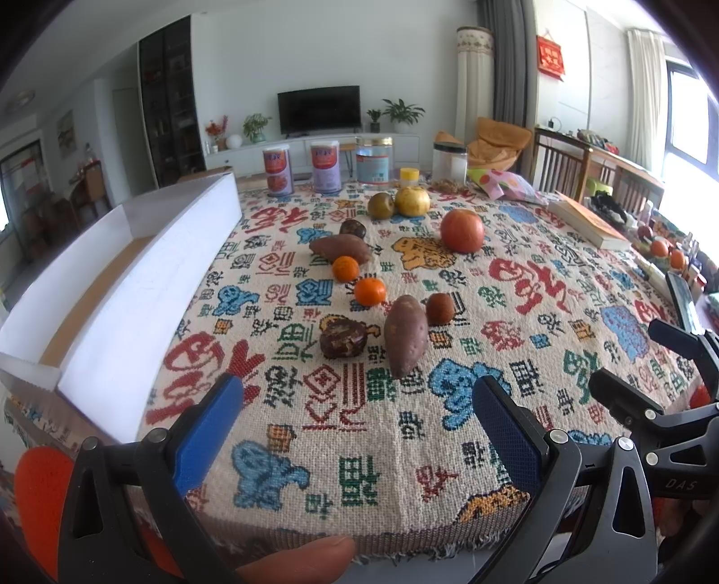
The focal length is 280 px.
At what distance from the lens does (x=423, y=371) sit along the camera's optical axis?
0.23m

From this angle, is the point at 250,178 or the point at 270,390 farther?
the point at 250,178

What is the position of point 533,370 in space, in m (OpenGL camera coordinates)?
(0.166, -0.068, -0.214)

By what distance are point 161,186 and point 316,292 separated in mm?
3544

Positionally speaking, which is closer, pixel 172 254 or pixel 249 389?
pixel 249 389

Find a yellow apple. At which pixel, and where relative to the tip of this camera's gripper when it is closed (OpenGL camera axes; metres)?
[412, 200], offset (0.097, 0.199, -0.313)

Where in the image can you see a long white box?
[135,288]

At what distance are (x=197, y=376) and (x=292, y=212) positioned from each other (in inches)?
14.76

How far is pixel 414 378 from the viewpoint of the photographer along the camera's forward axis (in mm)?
220

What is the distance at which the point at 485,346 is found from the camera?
241 millimetres

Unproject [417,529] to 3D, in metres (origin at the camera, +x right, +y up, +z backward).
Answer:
(0.038, -0.145, -0.125)

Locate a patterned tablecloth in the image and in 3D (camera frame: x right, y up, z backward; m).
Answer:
(517, 288), at (0.204, 0.012, -0.308)

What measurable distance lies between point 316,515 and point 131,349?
0.670ft

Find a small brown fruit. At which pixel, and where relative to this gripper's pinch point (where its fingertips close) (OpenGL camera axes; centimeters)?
[439,308], offset (7.9, 2.4, -12.2)

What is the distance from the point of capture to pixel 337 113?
2.41 m

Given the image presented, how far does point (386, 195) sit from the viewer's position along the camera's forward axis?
0.45 m

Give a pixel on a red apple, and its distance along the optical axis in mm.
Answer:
[462, 231], 346 mm

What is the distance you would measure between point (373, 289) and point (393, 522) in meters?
0.21

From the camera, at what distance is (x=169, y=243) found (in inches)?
10.23

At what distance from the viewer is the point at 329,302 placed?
0.986 ft

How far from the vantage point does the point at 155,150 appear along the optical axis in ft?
7.63

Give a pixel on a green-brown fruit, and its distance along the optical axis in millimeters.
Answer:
(381, 206), 446 millimeters

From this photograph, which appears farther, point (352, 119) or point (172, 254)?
point (352, 119)
